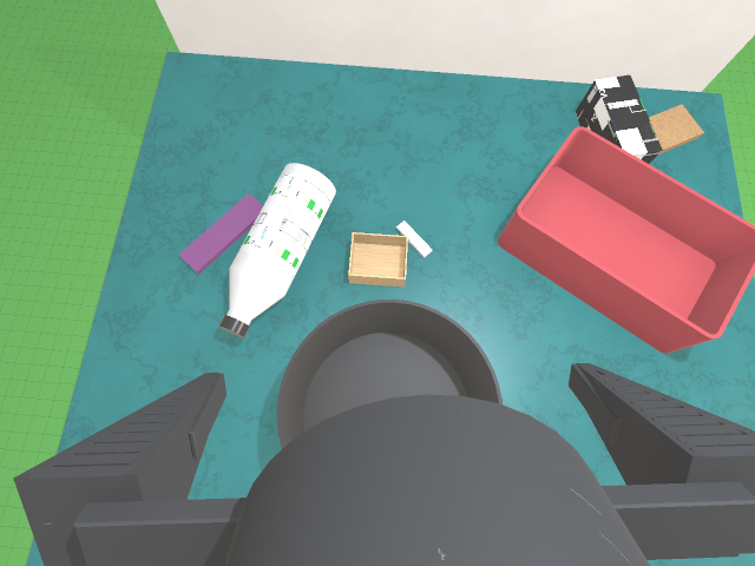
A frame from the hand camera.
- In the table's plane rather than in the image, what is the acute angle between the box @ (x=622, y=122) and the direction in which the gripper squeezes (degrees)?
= 81
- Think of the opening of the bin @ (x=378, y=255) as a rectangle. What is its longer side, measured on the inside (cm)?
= 6
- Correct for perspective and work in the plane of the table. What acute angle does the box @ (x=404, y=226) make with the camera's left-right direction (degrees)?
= 49
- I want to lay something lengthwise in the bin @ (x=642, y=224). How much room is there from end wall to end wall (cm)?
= 22
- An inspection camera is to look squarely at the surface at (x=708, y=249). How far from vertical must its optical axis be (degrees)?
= 89
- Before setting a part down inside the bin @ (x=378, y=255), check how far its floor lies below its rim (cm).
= 3
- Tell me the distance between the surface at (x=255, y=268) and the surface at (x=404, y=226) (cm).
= 19
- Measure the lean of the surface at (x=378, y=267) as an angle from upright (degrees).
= 90
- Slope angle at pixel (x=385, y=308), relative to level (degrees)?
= 88
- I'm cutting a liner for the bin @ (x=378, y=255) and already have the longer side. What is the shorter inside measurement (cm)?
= 5
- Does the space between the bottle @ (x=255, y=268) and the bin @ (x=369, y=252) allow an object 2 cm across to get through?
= yes
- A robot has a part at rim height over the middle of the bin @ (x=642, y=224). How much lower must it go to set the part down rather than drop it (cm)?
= 8
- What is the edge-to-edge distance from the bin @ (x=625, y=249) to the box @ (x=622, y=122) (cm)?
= 1
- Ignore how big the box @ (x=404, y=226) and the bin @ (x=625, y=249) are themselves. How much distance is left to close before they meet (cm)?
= 8
